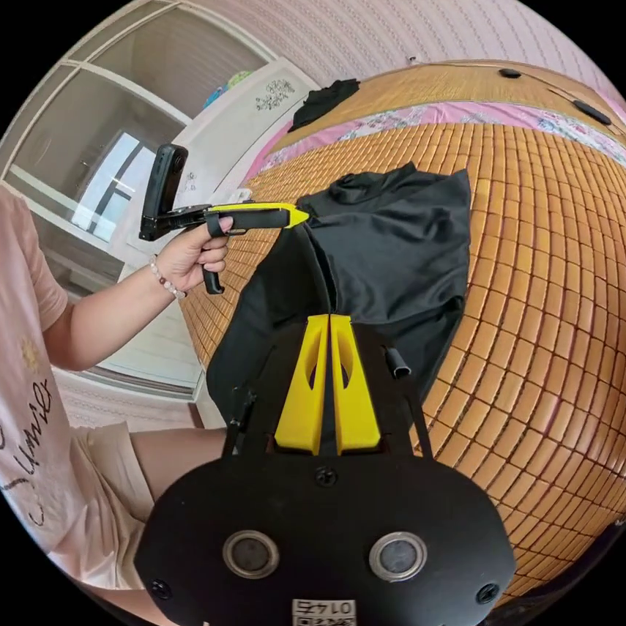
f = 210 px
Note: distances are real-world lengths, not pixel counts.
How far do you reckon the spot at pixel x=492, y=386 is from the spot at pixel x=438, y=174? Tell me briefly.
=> Looks like 338 mm.
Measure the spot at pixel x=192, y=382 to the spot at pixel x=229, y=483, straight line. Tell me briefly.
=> That's roughly 2037 mm.
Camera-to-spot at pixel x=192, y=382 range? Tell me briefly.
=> The camera is 1656 mm from the spot at pixel x=192, y=382.
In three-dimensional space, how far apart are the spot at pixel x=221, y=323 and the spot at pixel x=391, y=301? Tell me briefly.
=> Roughly 478 mm.
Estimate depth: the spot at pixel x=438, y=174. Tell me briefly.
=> The camera is 267 mm from the spot at pixel x=438, y=174.
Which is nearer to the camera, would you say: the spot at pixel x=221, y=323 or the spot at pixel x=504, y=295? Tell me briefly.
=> The spot at pixel x=504, y=295 is in front.
